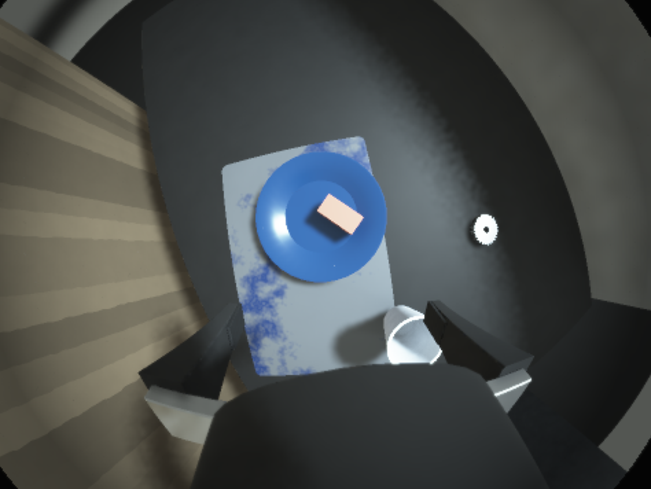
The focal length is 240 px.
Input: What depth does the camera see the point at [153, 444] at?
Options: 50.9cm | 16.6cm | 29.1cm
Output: 29.1cm
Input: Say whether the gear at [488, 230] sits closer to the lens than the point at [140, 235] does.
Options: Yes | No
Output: Yes
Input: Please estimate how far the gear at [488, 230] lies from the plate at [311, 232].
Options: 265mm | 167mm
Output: 265mm
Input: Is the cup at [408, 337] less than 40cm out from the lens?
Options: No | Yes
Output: Yes
